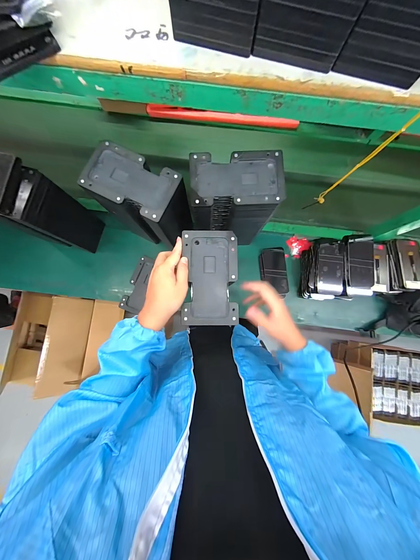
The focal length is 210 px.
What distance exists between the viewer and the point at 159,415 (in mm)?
282

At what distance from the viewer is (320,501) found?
0.641ft

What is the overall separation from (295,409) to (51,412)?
35.3 cm

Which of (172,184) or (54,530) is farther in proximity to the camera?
(172,184)

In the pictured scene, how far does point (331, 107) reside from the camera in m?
0.318

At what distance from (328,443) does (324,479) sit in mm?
55

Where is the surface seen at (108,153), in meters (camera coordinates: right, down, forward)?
(-0.215, -0.268, 0.444)

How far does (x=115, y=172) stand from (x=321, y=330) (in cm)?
149.1

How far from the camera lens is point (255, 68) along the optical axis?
29.4 cm

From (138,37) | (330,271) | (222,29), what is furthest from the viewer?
(330,271)

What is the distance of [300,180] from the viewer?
2.858 feet

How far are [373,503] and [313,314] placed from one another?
55.0 cm

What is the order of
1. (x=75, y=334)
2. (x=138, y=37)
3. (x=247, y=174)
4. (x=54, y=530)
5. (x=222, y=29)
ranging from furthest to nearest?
(x=75, y=334) → (x=247, y=174) → (x=138, y=37) → (x=222, y=29) → (x=54, y=530)

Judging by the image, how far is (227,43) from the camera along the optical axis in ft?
0.945

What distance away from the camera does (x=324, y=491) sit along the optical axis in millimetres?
202

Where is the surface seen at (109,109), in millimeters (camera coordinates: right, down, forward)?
(-387, -658, 807)

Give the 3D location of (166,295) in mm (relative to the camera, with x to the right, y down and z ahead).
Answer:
(-76, 27, 364)

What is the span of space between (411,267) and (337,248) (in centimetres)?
24.3

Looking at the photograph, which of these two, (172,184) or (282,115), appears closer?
(282,115)

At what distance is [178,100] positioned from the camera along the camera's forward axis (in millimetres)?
338

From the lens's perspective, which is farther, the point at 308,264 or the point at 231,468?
the point at 308,264

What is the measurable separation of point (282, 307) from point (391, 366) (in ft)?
3.788

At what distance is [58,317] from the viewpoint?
933 mm
